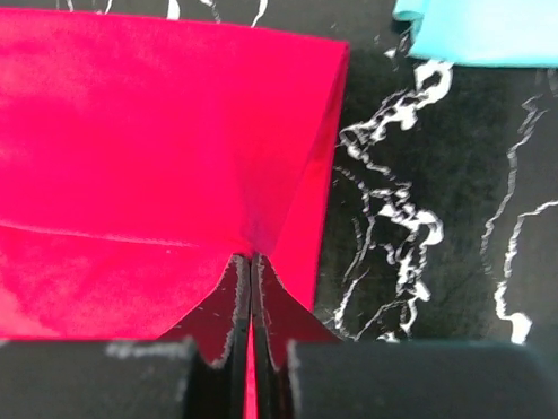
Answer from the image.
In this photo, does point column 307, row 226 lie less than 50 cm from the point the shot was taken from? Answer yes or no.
Yes.
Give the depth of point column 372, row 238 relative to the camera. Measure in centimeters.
Roughly 22.3 cm.
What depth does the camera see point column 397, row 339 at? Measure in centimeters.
Roughly 22.8 cm.
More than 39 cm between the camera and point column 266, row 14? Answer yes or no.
No.
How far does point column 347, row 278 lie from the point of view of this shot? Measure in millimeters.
Roughly 227 mm.
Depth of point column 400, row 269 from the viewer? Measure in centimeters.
Roughly 22.2 cm.
